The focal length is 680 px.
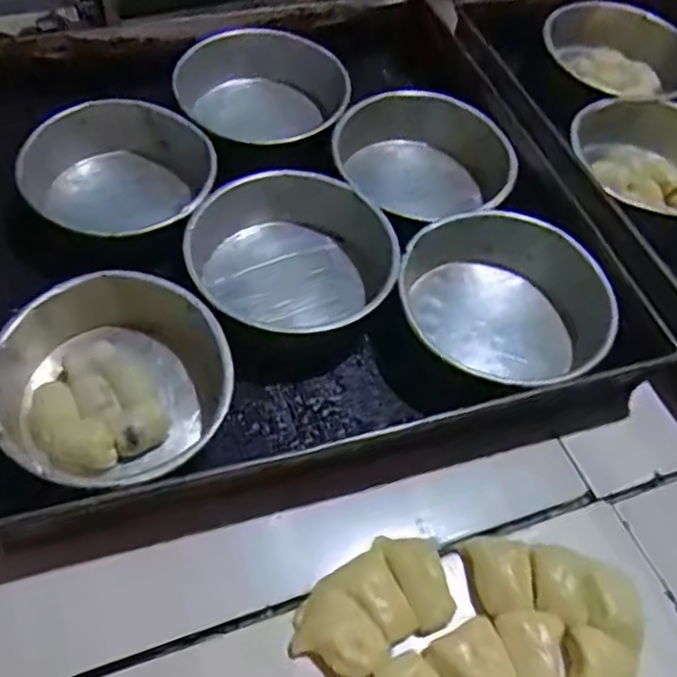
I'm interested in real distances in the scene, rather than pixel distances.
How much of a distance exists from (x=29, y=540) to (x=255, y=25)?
51.8cm

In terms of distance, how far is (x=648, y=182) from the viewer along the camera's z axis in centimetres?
64.1

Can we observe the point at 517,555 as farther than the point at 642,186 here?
No

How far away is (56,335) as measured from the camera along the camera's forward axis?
0.481 m

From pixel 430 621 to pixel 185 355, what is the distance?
0.842 feet

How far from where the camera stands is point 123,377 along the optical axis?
45.7cm

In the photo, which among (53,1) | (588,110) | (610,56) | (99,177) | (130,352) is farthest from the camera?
(53,1)

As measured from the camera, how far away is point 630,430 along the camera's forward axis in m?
0.517

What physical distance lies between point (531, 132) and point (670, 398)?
24.5cm

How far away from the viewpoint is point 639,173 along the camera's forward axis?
0.631m

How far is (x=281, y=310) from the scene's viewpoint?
0.534 meters

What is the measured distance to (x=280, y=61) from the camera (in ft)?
2.235

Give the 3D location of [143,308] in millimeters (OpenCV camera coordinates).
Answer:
(-149, -23, 505)

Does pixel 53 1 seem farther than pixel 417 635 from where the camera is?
Yes

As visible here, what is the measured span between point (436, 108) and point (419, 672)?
472mm

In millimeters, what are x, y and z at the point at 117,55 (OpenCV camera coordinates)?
(-212, -270, 626)

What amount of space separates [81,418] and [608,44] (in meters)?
0.692

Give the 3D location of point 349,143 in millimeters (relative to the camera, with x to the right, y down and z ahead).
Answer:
(8, -183, 639)

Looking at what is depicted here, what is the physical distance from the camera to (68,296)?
1.583ft

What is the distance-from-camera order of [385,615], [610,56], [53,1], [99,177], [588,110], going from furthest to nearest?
[53,1] > [610,56] > [588,110] > [99,177] > [385,615]

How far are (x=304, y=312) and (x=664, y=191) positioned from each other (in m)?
0.351

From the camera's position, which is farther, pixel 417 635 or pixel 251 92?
pixel 251 92

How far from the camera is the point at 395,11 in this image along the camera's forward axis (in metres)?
0.706
